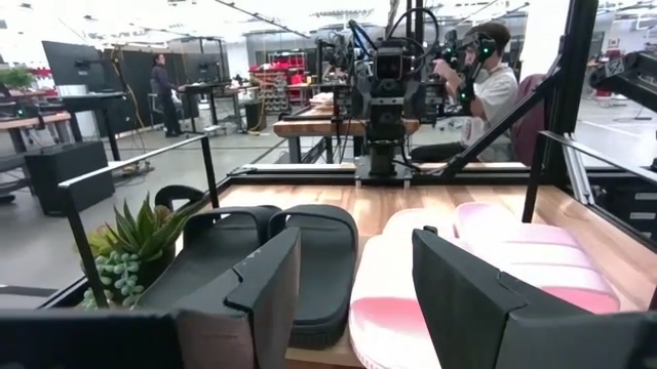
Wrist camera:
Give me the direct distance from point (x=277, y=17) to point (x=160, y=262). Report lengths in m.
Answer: 5.03 metres.
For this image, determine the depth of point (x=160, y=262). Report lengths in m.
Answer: 0.38 metres.
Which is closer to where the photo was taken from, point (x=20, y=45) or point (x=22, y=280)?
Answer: Point (x=22, y=280).
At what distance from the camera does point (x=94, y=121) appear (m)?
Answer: 3.93 metres.
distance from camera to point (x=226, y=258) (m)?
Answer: 0.35 metres.
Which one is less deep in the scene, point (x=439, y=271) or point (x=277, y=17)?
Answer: Point (x=439, y=271).
